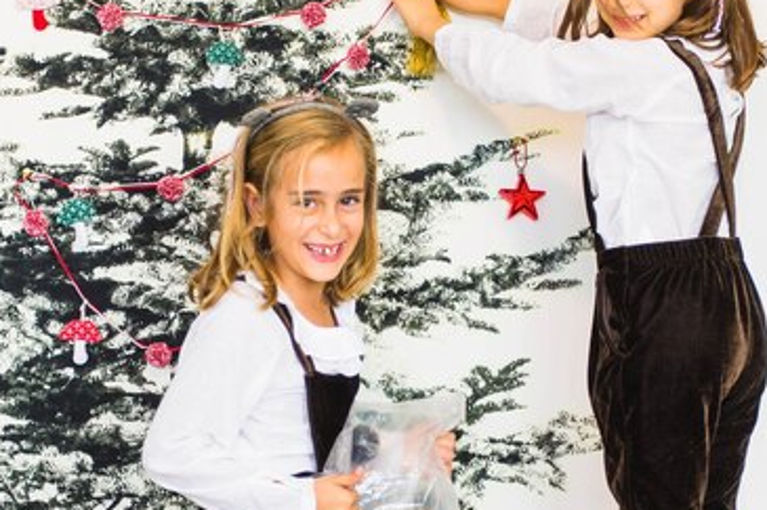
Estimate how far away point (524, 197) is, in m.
2.447
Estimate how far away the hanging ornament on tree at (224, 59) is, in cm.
241.8
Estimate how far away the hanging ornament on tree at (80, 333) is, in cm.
240.0
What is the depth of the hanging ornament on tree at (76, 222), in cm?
241.4
